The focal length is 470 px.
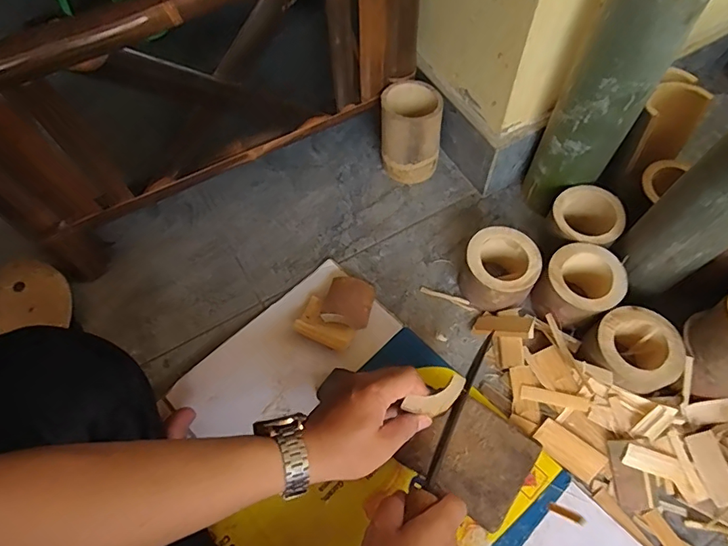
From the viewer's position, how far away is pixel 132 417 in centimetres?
39.5

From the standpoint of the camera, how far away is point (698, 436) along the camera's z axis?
524 millimetres

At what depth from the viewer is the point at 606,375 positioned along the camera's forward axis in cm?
52.8

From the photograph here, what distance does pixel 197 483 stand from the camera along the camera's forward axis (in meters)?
0.350

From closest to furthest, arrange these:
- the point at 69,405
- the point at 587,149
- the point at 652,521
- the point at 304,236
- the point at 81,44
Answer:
the point at 69,405 → the point at 81,44 → the point at 652,521 → the point at 587,149 → the point at 304,236

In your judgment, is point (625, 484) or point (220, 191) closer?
point (625, 484)

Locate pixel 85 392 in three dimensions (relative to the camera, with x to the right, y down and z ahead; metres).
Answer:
(-0.217, 0.093, 0.371)

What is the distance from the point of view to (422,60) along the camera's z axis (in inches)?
28.46

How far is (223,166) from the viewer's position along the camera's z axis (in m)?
0.641

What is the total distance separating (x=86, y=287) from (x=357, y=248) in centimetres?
38.3

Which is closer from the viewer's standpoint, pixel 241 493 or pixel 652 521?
pixel 241 493

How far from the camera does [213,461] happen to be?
362 mm

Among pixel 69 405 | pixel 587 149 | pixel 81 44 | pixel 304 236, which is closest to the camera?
pixel 69 405

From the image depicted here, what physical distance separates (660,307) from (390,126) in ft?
1.422

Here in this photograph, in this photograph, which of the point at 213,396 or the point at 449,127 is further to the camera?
the point at 449,127

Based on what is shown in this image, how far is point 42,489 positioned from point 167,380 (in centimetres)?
30.2

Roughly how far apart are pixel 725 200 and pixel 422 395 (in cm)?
33.1

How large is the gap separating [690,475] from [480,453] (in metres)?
0.224

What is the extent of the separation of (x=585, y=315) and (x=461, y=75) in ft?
1.201

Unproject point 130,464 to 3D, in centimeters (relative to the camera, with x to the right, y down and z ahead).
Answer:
(-16.3, 13.4, 33.2)

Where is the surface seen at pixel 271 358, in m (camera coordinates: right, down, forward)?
(-0.116, 0.107, 0.594)

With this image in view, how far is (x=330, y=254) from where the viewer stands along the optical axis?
68.0 cm

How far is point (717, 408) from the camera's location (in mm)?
527
